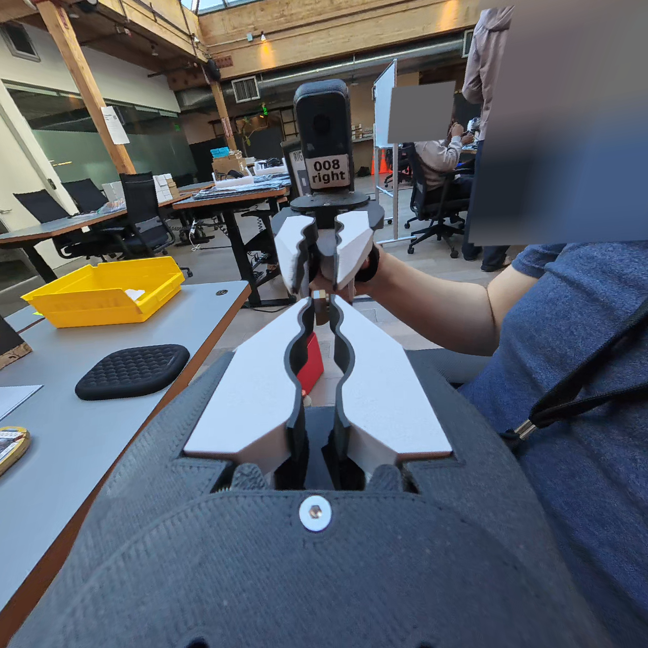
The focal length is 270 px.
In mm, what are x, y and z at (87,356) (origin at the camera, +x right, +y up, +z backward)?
(-514, -71, -591)

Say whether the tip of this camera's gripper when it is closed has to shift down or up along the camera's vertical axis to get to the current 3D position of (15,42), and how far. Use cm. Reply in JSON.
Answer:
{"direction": "up", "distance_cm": 408.0}

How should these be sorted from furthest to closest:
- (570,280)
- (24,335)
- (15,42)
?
(15,42), (24,335), (570,280)

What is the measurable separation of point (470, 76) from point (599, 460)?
7.795 ft

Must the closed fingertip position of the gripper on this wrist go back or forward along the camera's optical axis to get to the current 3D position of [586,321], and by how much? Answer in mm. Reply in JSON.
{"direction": "forward", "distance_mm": 62}

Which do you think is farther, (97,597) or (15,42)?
(15,42)

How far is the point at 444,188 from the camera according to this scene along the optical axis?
217.1cm

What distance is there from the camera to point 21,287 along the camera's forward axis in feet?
12.000

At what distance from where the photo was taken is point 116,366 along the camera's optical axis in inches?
20.30

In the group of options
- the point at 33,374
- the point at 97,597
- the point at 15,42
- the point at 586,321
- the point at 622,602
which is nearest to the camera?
the point at 97,597

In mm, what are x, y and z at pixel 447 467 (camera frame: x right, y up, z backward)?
(28, -32, -61)

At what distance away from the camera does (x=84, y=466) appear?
363mm

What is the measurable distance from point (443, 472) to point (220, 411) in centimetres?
5.7

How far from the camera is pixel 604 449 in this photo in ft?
0.616

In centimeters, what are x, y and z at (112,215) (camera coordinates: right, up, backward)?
(-196.1, 100.5, -251.7)

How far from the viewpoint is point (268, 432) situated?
0.068 metres

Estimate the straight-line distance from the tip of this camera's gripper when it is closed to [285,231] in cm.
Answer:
8.4

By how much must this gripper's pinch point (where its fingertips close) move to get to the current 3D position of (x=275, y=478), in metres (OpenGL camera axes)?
(-0.062, -0.217, -0.204)

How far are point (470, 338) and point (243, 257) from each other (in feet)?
6.197

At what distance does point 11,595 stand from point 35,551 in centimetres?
3.5

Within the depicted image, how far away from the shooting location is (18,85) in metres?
4.009

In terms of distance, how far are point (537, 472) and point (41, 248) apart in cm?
585.6

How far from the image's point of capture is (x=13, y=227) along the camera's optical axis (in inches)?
150.83

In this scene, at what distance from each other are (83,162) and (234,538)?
23.496 feet

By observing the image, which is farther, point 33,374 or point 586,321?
point 33,374

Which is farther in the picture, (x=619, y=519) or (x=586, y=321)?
(x=586, y=321)

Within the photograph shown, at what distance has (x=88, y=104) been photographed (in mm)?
3720
